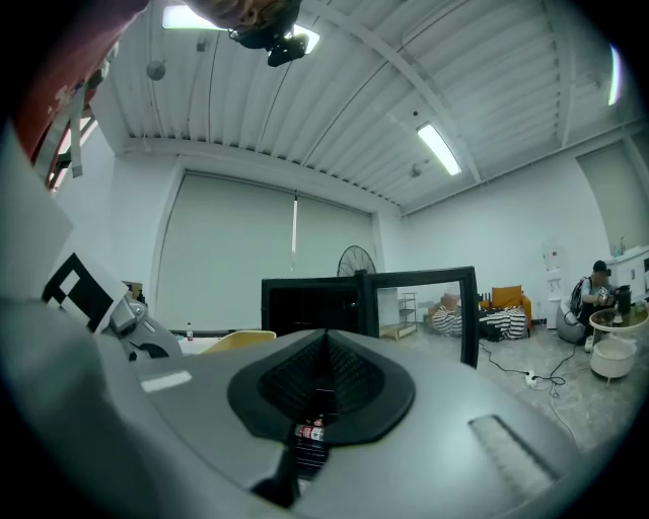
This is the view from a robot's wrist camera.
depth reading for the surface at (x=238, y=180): 6 feet.
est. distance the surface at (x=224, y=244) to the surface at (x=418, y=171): 9 feet.
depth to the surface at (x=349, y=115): 5 feet.
